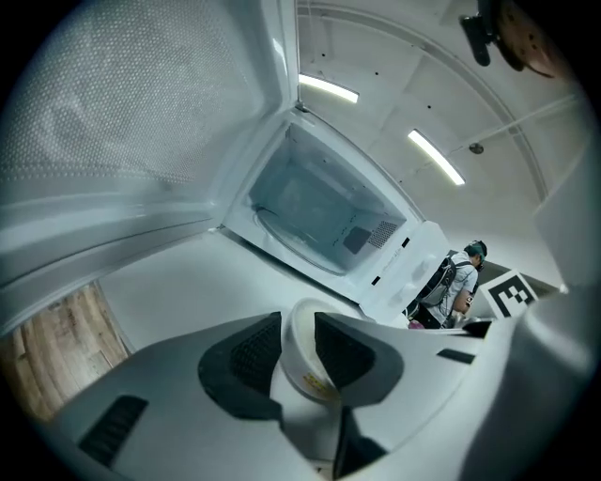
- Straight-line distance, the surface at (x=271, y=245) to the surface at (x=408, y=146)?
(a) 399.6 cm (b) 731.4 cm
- a
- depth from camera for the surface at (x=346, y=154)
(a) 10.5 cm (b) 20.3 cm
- b
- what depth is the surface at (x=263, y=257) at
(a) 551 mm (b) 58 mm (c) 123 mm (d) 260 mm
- d
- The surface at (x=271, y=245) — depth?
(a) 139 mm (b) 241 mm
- b
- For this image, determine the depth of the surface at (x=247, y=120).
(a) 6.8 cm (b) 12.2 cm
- b
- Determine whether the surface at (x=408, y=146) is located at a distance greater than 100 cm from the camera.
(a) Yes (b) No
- a
